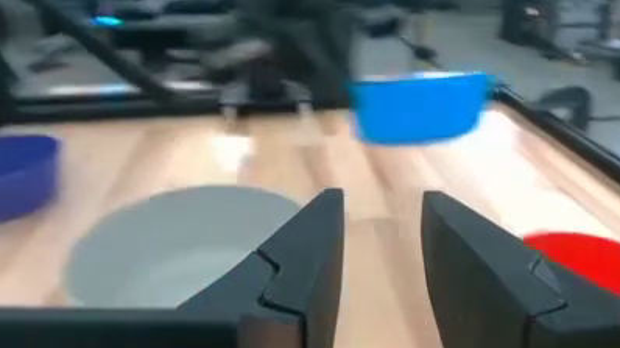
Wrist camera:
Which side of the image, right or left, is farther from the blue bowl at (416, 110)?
Left

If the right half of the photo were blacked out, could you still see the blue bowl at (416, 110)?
No

